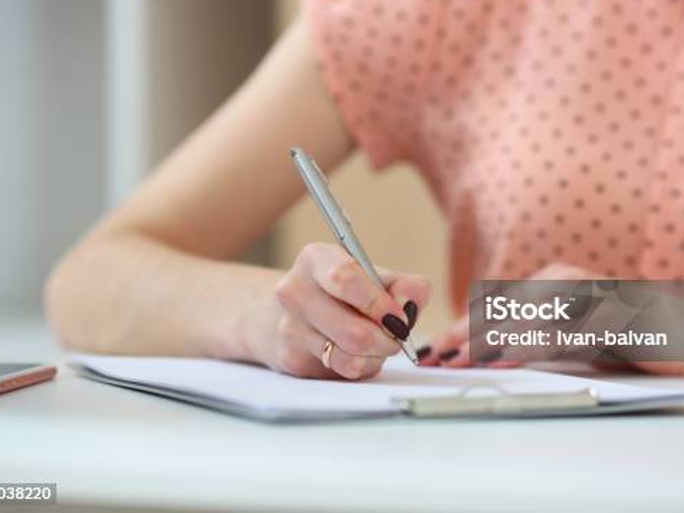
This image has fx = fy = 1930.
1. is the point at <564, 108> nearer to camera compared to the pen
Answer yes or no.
No
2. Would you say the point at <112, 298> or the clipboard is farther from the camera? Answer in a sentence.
Comparing the clipboard and the point at <112, 298>, the more distant object is the point at <112, 298>.
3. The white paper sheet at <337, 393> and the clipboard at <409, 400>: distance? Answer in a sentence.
From the white paper sheet at <337, 393> to the clipboard at <409, 400> it is 53 mm.
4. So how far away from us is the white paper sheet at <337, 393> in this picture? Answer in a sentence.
From where the picture was taken, the white paper sheet at <337, 393> is about 951 mm away.
